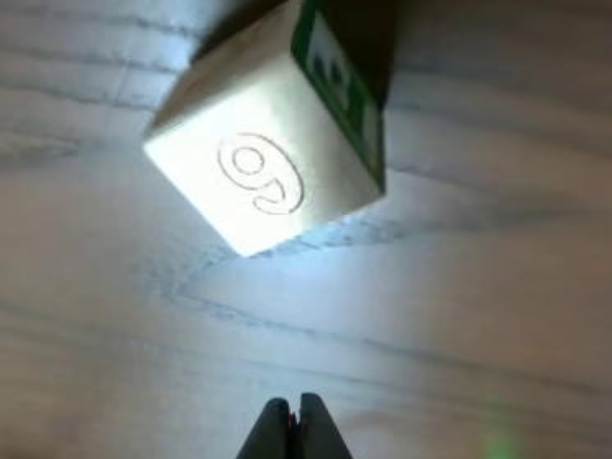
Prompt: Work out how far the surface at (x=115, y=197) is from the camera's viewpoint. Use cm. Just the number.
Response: 13.1

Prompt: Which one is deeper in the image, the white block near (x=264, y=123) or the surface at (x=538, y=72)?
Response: surface at (x=538, y=72)

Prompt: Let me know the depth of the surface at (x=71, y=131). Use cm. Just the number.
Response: 12.0

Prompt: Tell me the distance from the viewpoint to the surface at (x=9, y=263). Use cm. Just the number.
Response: 15.1

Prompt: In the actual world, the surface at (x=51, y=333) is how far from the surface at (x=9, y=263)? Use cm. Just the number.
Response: 3.2

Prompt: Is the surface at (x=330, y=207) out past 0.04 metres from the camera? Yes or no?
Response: Yes

